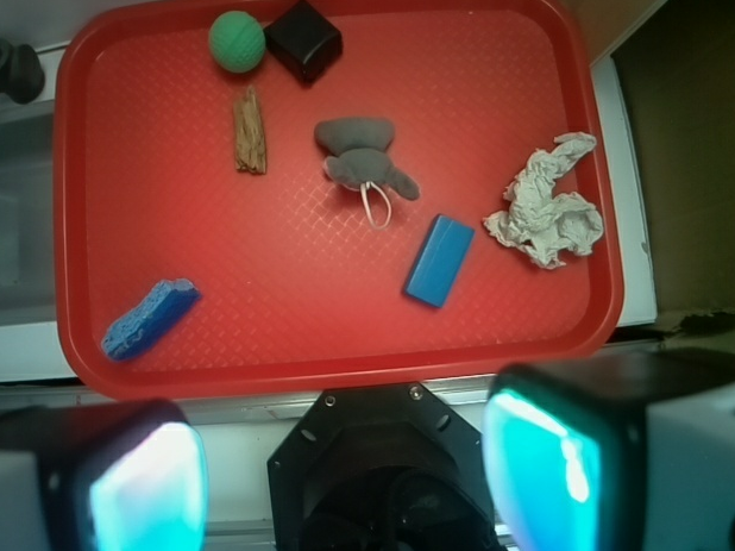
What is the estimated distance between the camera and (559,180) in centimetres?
28.0

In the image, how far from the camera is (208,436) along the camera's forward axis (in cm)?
26.8

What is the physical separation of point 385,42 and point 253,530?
37.2 cm

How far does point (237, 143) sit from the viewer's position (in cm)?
27.4

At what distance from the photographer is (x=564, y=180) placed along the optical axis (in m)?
0.280

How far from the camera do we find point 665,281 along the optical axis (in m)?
0.282

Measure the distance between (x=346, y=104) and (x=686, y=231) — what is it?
0.837 ft

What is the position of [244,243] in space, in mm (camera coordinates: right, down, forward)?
(-89, -23, 280)

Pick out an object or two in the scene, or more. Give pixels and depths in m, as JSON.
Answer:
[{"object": "green ball", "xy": [236, 41], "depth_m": 0.261}, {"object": "black block", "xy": [303, 41], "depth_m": 0.269}, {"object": "red tray", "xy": [176, 231], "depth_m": 0.278}, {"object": "grey stuffed mouse", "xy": [363, 158], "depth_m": 0.251}, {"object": "blue sponge", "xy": [151, 318], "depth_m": 0.259}, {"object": "smooth blue block", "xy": [438, 261], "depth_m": 0.273}]

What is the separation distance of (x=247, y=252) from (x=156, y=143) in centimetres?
11.0

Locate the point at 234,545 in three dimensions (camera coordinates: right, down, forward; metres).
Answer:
(-0.094, 0.193, 0.262)

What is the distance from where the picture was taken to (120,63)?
0.285 meters

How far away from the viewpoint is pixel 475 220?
0.286 meters

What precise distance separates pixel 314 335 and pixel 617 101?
11.53 inches

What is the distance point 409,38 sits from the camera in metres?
0.295
